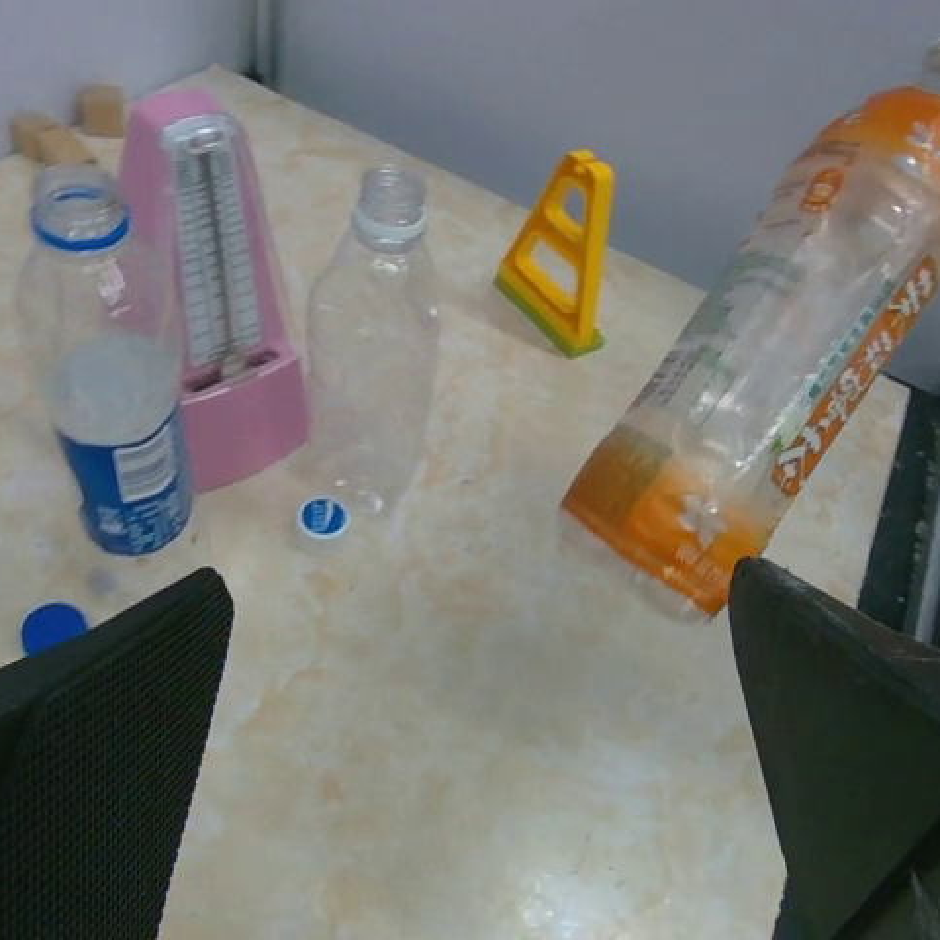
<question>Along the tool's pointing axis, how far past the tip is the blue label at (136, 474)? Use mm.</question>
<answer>Still 136 mm.</answer>
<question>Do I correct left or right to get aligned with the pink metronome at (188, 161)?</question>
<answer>I'd say left.</answer>
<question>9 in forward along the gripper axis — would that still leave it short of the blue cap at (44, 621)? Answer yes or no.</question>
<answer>no</answer>
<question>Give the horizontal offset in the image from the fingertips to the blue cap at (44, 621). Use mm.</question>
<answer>Best guess: 211 mm to the left.</answer>
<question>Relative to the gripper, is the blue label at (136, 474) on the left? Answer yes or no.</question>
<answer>yes</answer>
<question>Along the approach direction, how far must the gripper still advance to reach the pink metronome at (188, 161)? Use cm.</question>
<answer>27.0 cm or so.</answer>
